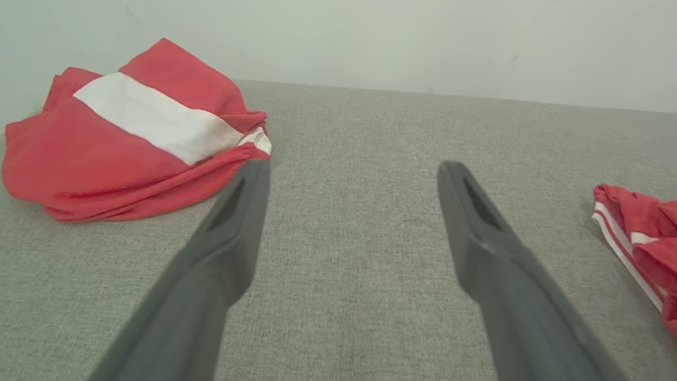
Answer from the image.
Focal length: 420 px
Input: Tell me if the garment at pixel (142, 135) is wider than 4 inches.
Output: Yes
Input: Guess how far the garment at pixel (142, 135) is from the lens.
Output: Approximately 28.5 centimeters
